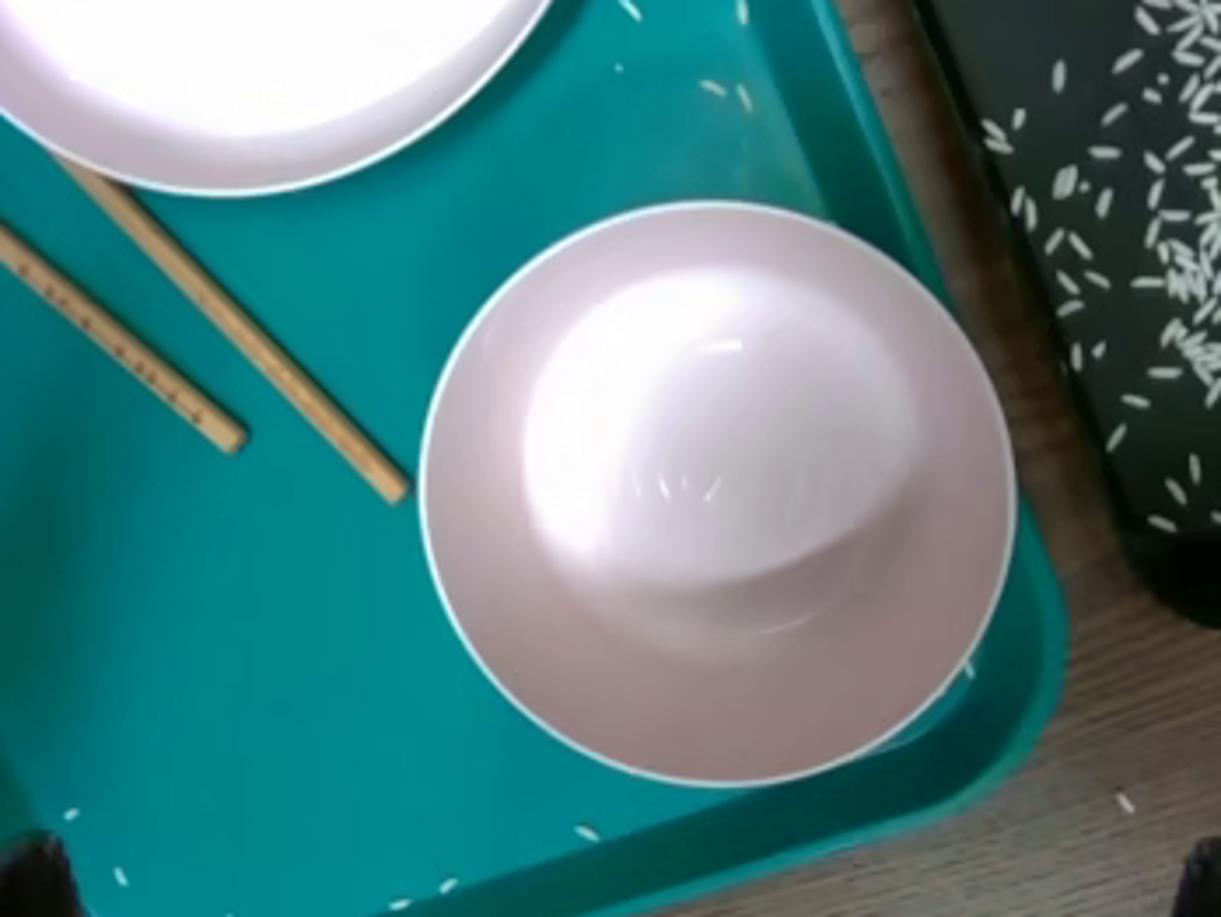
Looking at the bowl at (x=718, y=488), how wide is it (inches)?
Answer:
4.8 in.
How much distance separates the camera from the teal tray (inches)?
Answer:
12.4 in.
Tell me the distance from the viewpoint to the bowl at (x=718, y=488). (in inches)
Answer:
10.8 in.
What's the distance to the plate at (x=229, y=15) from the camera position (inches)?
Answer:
10.8 in.
